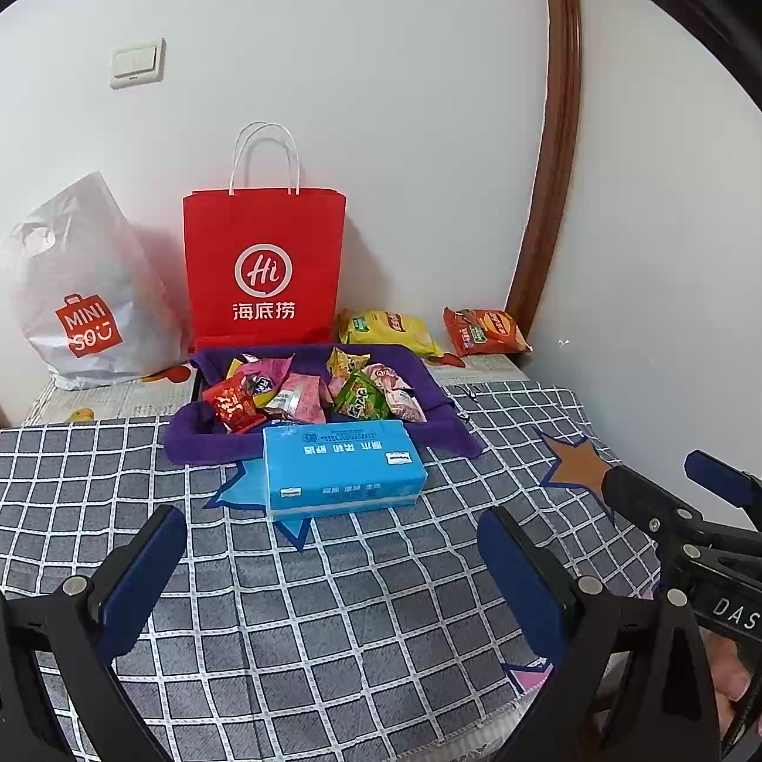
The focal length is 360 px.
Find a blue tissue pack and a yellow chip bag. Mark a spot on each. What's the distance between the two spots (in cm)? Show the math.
Blue tissue pack: at (323, 469), depth ~ 33.3 cm
Yellow chip bag: at (372, 326), depth ~ 61.9 cm
Gap in the image plane ~ 21.4 cm
Depth gap = 61.9 - 33.3 = 28.6 cm
Distance = sqrt(gap in the image plane**2 + depth gap**2) = sqrt(21.4**2 + 28.6**2) = 35.7 cm
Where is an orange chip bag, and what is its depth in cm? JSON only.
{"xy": [476, 332], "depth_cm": 67.5}
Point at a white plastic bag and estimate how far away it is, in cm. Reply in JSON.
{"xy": [89, 297], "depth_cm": 39.5}
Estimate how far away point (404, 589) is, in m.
0.29
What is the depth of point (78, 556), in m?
0.27
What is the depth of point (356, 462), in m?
0.34
